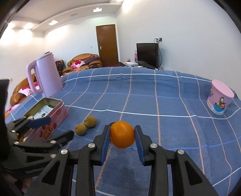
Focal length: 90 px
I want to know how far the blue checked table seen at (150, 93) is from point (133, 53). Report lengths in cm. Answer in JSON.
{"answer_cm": 264.8}
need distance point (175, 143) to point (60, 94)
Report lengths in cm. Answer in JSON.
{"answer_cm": 45.5}
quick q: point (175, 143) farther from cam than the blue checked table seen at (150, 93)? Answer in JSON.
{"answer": false}
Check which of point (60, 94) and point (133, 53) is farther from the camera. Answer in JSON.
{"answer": "point (133, 53)"}
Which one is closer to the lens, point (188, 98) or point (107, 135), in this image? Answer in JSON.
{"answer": "point (107, 135)"}
